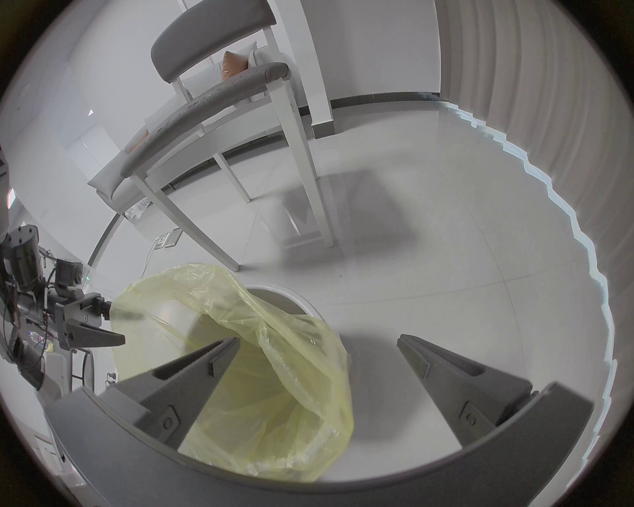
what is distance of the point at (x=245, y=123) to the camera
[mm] 220 mm
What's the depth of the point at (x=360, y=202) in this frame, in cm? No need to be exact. 58 cm
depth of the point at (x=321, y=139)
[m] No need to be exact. 0.96 m
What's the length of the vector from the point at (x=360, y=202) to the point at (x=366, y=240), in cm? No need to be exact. 17 cm
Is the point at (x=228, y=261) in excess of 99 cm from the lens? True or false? false
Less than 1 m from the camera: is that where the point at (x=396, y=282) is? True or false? true
